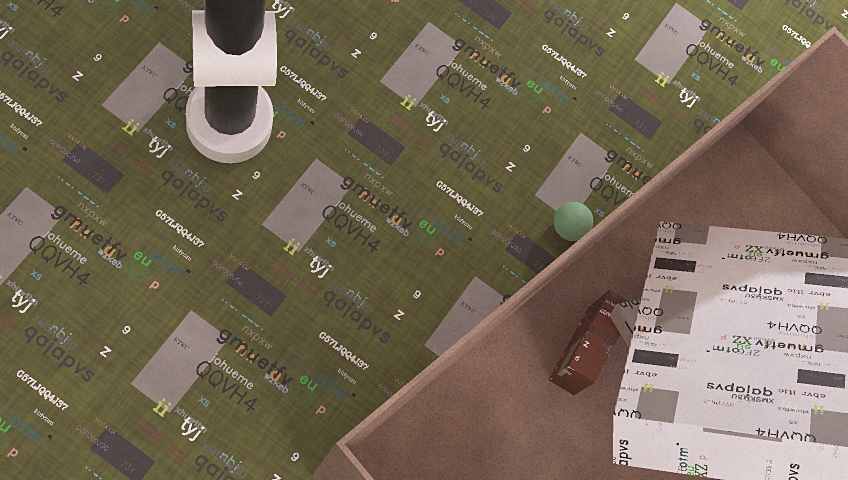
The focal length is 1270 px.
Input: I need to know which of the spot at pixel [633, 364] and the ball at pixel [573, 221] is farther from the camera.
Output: the ball at pixel [573, 221]
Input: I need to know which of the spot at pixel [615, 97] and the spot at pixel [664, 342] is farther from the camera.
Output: the spot at pixel [615, 97]
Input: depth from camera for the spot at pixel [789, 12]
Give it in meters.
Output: 1.43 m
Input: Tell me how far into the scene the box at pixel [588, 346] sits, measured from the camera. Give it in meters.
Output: 1.19 m
